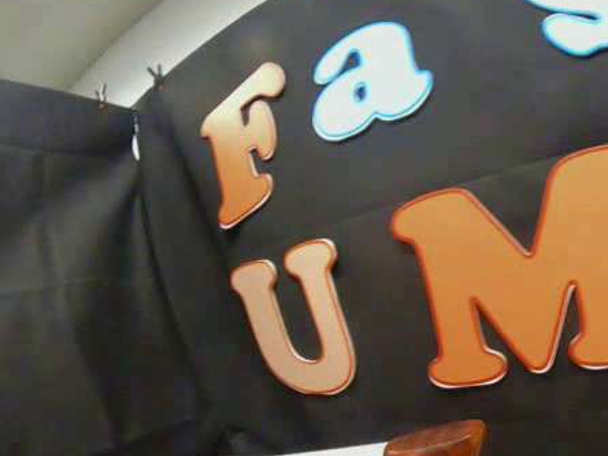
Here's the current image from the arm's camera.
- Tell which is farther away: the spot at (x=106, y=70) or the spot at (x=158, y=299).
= spot at (x=106, y=70)
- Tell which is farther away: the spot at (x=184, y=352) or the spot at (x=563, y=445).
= spot at (x=184, y=352)
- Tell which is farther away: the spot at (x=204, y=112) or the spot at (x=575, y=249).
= spot at (x=204, y=112)
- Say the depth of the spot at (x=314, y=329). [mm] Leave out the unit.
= 728
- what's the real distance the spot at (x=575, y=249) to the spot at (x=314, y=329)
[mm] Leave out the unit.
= 446
